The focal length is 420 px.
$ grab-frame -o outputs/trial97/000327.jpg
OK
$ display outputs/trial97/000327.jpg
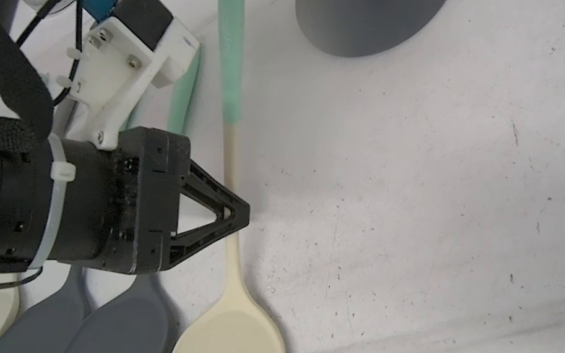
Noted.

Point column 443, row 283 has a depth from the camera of 240 millimetres.
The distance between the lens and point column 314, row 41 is 360 millimetres.
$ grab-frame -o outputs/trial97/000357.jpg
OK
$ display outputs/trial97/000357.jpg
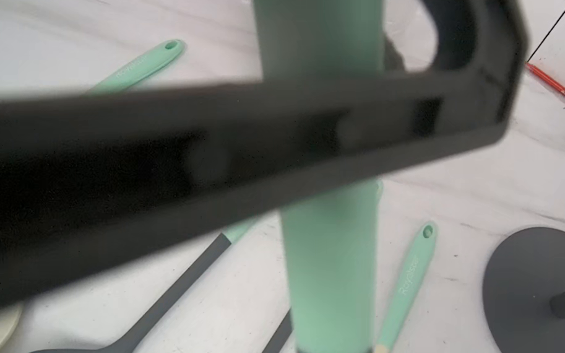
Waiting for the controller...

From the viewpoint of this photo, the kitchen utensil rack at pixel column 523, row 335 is 313 millimetres away.
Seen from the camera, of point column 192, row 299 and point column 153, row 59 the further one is point column 153, row 59.
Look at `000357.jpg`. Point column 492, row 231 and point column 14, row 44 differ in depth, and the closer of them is point column 492, row 231.
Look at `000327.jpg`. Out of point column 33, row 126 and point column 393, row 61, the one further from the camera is point column 393, row 61.
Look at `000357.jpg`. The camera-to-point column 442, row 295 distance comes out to 329 millimetres.
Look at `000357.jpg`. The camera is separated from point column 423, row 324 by 319 millimetres.
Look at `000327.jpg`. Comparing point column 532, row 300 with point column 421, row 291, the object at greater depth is point column 421, row 291.
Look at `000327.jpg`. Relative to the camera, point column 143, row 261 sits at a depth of 213 millimetres.
